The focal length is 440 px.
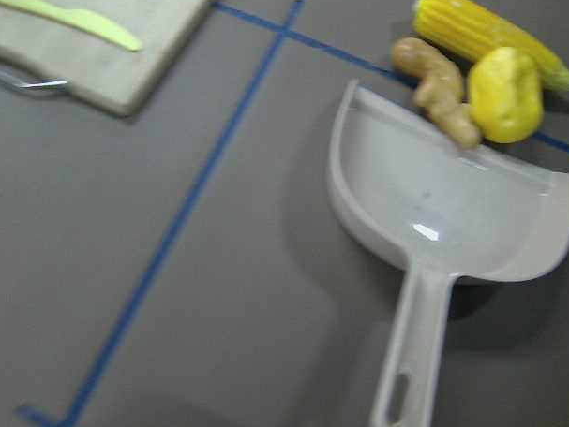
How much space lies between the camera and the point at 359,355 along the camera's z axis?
12.75 inches

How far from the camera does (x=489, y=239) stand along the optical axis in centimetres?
37.0

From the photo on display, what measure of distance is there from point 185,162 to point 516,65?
0.30 m

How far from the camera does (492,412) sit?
0.32m

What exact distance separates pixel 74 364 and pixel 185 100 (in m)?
0.23

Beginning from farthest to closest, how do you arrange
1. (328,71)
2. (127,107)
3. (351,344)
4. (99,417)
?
(328,71)
(127,107)
(351,344)
(99,417)

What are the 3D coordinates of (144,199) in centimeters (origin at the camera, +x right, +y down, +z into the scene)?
(-11.0, -1.1, 34.4)

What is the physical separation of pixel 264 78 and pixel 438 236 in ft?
0.69

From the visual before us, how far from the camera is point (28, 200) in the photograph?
1.078 feet

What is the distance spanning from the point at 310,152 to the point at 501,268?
184 millimetres

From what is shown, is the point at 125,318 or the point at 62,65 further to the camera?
the point at 62,65

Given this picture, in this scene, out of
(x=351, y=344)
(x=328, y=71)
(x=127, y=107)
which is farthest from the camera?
(x=328, y=71)

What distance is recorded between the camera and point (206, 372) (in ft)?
1.00

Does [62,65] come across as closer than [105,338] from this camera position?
No

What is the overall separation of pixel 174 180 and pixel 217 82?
0.338 feet

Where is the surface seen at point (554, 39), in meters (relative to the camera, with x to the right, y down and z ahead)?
(0.288, -0.186, 0.465)

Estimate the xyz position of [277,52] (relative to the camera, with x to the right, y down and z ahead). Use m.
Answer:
(-0.006, -0.153, 0.415)

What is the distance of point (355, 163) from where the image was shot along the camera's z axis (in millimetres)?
383

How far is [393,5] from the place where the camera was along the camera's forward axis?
1.493 feet

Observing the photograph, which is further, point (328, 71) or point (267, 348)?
point (328, 71)

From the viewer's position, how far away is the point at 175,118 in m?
0.37

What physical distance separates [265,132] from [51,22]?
0.720ft

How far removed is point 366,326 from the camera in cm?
33.2
